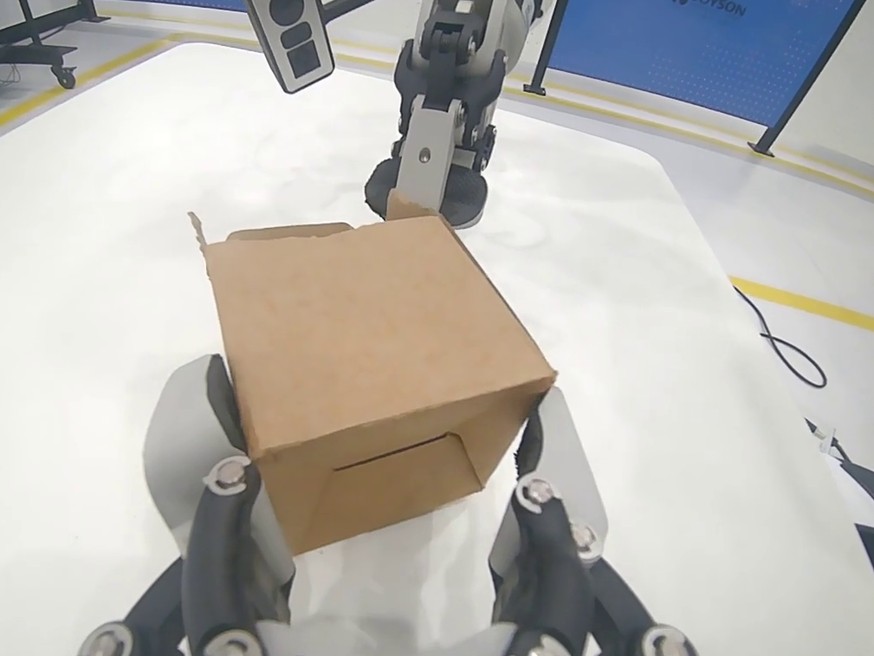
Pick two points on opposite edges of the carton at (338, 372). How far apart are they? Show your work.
Physical size ≈ 8.1 cm
Edge pixels: (239, 404), (515, 317)
Size in pixels = √((515 - 239)² + (404 - 317)²) = 289 px
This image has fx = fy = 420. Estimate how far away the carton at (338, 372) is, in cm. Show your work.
Distance = focal length · physical size / size in pixels = 420 · 8.1 / 289 = 11.8 cm
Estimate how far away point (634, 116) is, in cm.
244.2
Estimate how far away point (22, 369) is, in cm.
18.1
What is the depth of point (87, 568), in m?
0.14
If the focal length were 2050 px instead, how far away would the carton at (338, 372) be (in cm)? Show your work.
Distance = focal length · physical size / size in pixels = 2050 · 8.1 / 289 = 57.5 cm
